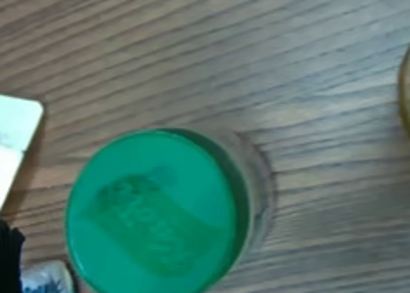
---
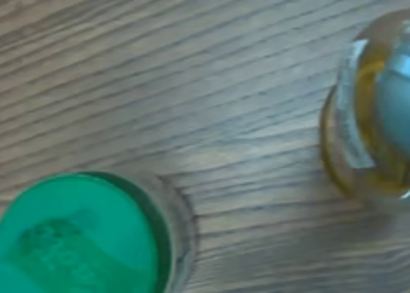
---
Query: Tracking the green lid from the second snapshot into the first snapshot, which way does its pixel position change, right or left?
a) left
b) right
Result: b) right
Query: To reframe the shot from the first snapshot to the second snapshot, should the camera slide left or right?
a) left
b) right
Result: b) right
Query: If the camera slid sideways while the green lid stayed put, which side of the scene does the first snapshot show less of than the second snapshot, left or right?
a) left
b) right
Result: b) right
